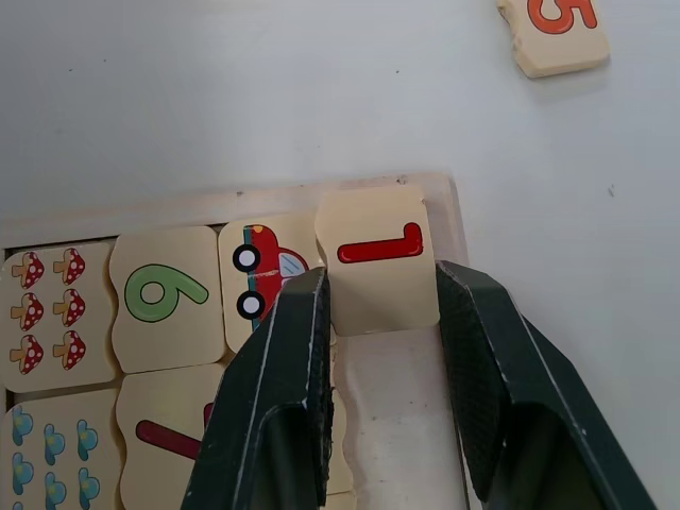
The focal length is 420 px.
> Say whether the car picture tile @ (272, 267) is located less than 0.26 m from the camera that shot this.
Yes
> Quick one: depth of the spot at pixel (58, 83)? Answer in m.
0.115 m
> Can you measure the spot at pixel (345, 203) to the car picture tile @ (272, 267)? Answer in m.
0.025 m
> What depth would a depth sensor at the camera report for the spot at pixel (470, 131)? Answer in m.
0.116 m
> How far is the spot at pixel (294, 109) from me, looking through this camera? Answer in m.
0.116 m
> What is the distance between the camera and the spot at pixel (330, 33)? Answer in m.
0.119 m
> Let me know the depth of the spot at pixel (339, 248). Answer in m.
0.100 m
